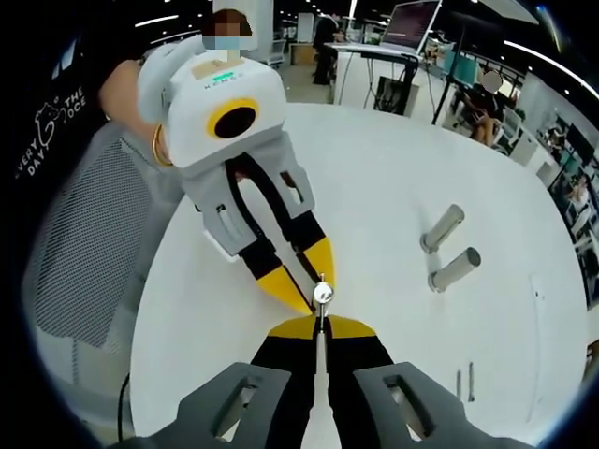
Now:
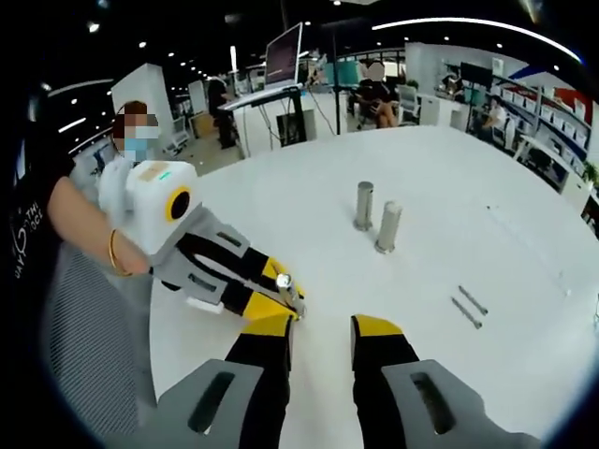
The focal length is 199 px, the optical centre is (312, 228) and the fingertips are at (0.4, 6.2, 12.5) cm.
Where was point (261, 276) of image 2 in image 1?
[302, 253]
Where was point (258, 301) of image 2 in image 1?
[282, 280]
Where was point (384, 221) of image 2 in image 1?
[456, 262]
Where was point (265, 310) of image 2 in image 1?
[286, 294]
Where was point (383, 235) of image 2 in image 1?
[445, 273]
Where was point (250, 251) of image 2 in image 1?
[308, 215]
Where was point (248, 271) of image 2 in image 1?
[292, 236]
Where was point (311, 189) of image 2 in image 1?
[394, 174]
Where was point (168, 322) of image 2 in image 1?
[184, 239]
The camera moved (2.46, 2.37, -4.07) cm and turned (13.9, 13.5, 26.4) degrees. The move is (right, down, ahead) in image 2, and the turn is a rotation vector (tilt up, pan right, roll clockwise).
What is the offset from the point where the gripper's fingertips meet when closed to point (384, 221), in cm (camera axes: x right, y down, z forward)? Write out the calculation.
Match in image 1: (456, 262)
Lens distortion: too large to triangulate
Depth by eye ~ 20.5 cm
Right of the camera ~ 7.9 cm
Down from the camera ~ -0.8 cm
From the fingertips = (right, down, depth) - fingertips = (7.9, -0.8, 20.5) - (0.4, 6.2, 12.5) = (7.5, -7.0, 8.0) cm
Would the fingertips close on that exact spot? no
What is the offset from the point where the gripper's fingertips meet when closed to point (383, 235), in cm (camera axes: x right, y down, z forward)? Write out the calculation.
Match in image 1: (445, 273)
Lens distortion: too large to triangulate
Depth by eye ~ 21.9 cm
Right of the camera ~ 8.2 cm
Down from the camera ~ 0.8 cm
From the fingertips = (right, down, depth) - fingertips = (8.2, 0.8, 21.9) - (0.4, 6.2, 12.5) = (7.8, -5.4, 9.4) cm
Would the fingertips close on that exact spot? no
